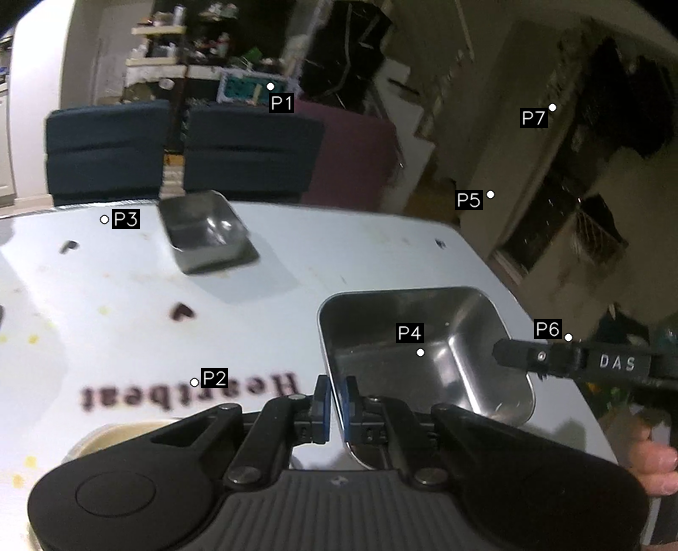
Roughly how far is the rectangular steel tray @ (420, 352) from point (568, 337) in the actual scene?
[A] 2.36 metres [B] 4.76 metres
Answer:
A
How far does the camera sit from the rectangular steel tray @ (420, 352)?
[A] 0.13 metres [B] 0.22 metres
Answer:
B
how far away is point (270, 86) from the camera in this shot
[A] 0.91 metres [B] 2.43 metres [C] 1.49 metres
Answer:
C
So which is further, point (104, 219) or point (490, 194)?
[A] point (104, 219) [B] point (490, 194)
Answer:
B
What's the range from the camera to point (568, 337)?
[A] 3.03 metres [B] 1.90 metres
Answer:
B
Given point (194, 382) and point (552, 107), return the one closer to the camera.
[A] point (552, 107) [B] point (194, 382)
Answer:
B
